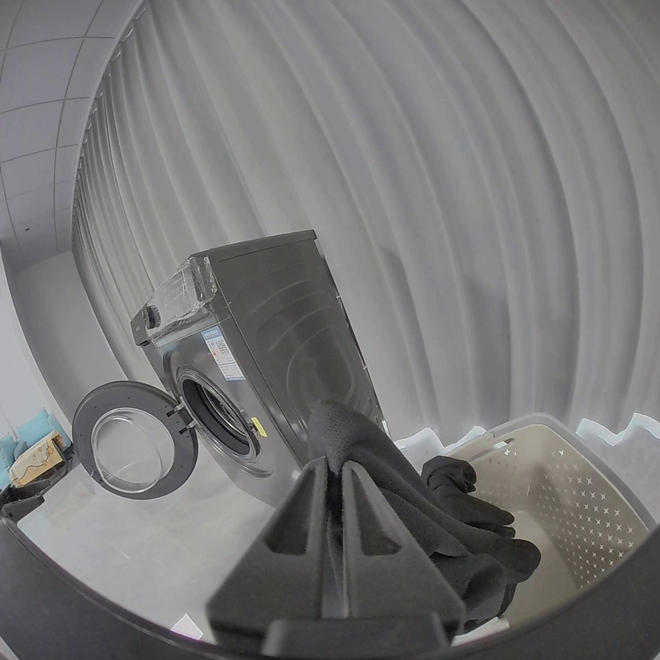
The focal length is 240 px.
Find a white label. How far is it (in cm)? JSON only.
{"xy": [212, 335], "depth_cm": 41.0}
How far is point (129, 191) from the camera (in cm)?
103.3
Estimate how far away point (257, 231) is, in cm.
88.1
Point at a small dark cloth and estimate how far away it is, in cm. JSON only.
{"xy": [452, 477], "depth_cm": 33.9}
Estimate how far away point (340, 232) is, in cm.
64.7
